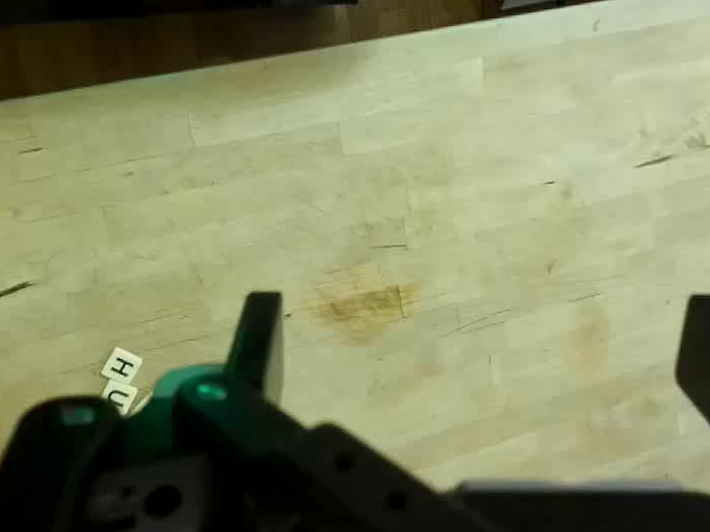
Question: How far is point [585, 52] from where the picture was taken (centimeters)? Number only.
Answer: 50.6

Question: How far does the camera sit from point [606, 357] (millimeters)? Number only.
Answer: 568

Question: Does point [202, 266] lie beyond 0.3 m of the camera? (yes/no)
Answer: Yes

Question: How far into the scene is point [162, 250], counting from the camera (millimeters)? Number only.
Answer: 449

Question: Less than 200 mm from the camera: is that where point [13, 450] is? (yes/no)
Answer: Yes

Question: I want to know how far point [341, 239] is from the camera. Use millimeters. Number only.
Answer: 482

